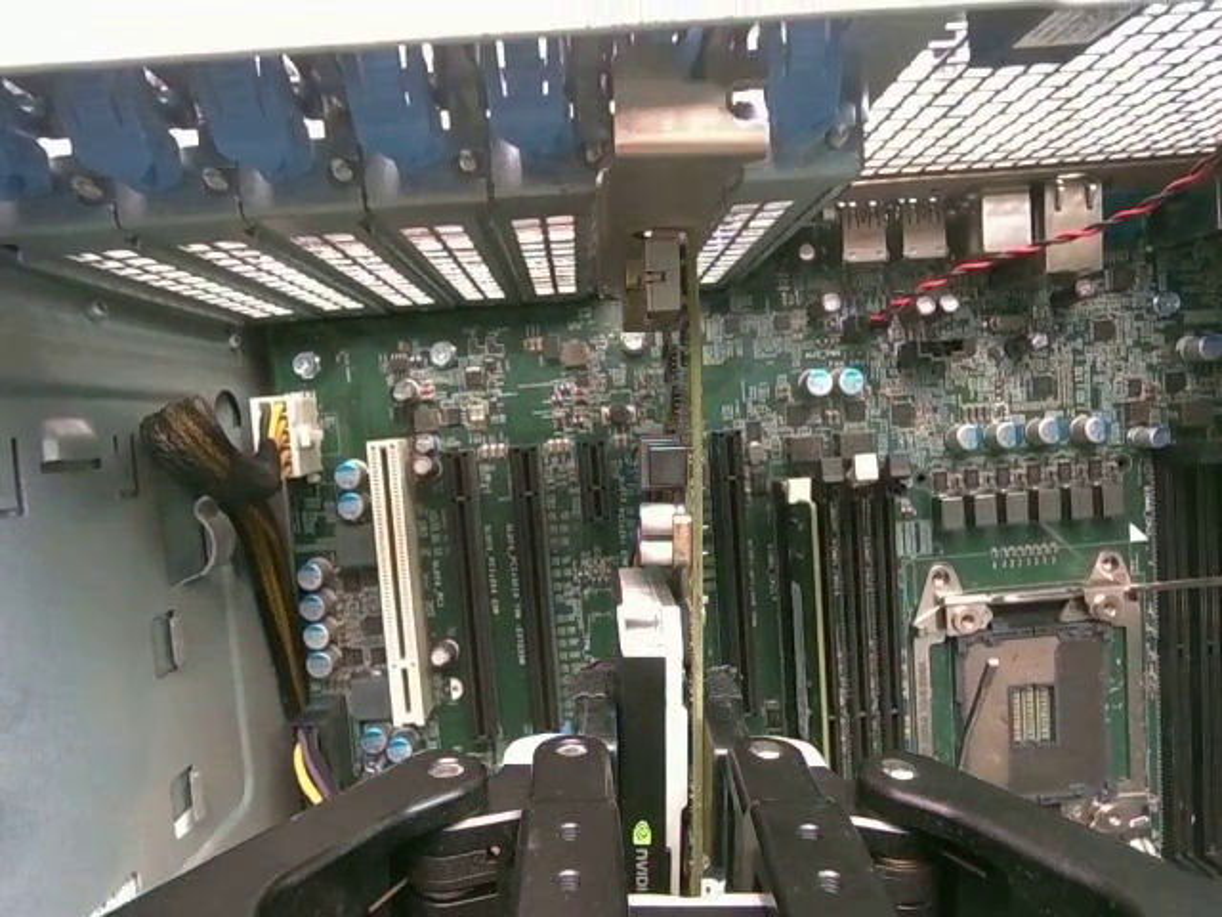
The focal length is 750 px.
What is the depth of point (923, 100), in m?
0.15
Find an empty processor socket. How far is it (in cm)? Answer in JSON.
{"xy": [1033, 700], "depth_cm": 24.3}
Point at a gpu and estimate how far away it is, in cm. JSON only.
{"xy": [652, 640], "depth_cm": 13.0}
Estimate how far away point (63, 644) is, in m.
0.14
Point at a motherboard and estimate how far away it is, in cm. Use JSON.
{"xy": [1011, 383], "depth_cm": 23.7}
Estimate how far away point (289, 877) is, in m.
0.08
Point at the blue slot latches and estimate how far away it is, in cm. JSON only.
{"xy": [382, 106], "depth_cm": 10.8}
